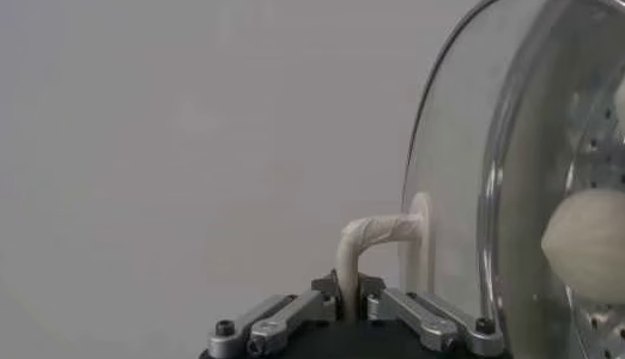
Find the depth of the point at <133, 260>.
The point at <133, 260> sits about 49.6 cm away.

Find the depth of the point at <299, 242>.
The point at <299, 242> sits about 49.8 cm away.

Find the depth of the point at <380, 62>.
The point at <380, 62> sits about 49.2 cm away.

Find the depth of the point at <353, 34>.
The point at <353, 34> sits about 49.1 cm away.

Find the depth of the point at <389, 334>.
The point at <389, 334> sits about 15.9 cm away.

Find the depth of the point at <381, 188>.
The point at <381, 188> sits about 49.7 cm away.

